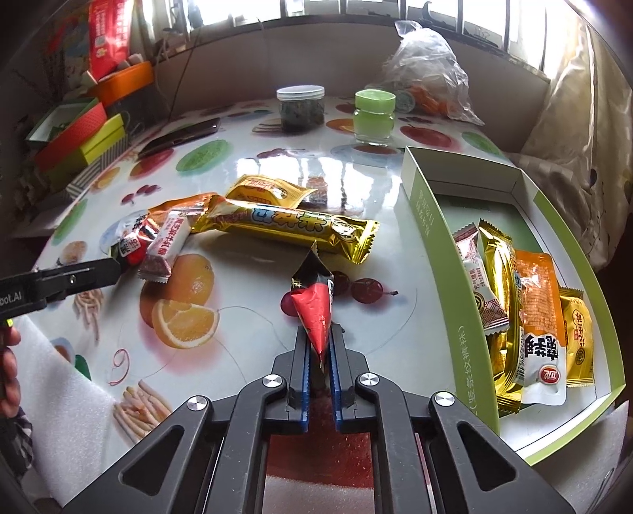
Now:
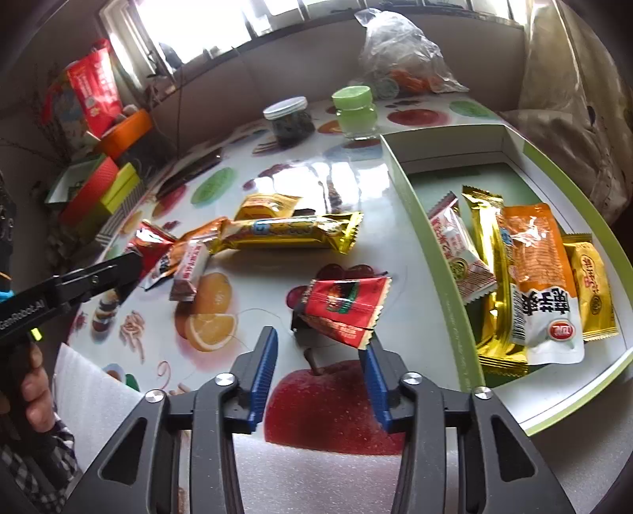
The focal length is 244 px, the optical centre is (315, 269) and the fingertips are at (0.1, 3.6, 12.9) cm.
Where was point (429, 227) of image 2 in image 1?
[458, 257]
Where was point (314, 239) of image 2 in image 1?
[324, 240]
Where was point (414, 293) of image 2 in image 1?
[423, 319]
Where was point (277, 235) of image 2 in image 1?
[280, 227]
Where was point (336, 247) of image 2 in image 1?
[348, 254]
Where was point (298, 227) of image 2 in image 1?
[308, 223]
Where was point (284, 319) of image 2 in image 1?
[277, 326]
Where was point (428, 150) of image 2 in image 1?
[449, 175]
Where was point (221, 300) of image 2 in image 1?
[200, 288]
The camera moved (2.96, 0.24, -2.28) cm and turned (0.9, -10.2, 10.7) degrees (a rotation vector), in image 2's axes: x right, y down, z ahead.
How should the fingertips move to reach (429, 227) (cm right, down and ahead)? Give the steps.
Match in image 1: (458, 257)
Lens distortion: too large to triangulate
Estimated depth ≈ 12.2 cm
Right of the camera ≈ 6.2 cm
Down from the camera ≈ -2.3 cm
Offset = (right, down, depth) − fingertips = (6.2, -2.3, 12.2) − (0.1, 3.6, 12.9) = (6.1, -5.9, -0.7) cm
Between the fingers? no
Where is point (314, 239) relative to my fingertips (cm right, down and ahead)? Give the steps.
Match in image 1: (324, 240)
Lens distortion: small
With the camera's turn undone = (324, 240) rotated by (-0.9, 10.2, -10.7) degrees = (363, 238)
Shift in x = 363 − 314 = 49 px
Pixels from centre = 363 − 315 = 48 px
Depth = (focal length × move right − pixels from centre × move ahead) ÷ shift = (244 × 2.96 − 48 × (-2.28)) ÷ 49 = (722.24 − (-109.44)) ÷ 49 = 831.68 ÷ 49 = 17.0 cm
Right of the camera = (x − centre x) × depth ÷ focal length = (314 − 315) × 17.0 ÷ 244 = -0.1 cm
Down from the camera = (y − centre y) × depth ÷ focal length = (239 − 269) × 17.0 ÷ 244 = -2.1 cm
Offset = (right, down, depth) − fingertips = (-0.1, -2.1, 17.0) − (0.1, 3.6, 12.9) = (-0.2, -5.7, 4.1) cm
Between the fingers? no
